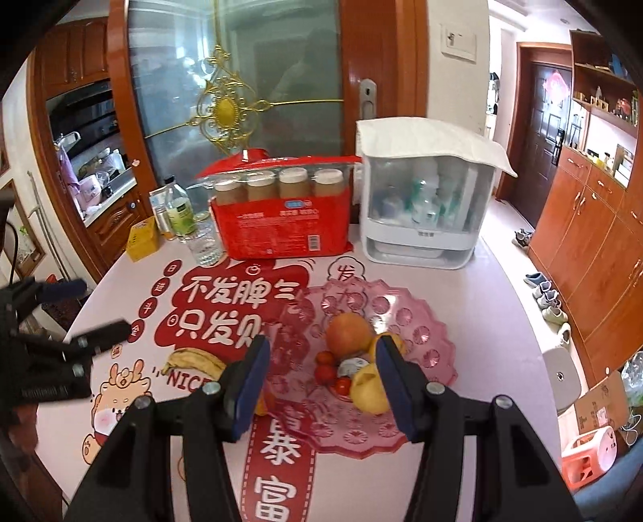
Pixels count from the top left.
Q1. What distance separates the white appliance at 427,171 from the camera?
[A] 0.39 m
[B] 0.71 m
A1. A

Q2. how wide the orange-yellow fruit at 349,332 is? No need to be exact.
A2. 0.07 m.

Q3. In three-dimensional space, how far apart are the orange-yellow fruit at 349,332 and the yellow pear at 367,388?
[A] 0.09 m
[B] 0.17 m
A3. A

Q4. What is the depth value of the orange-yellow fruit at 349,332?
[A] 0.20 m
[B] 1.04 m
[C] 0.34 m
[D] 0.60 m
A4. C

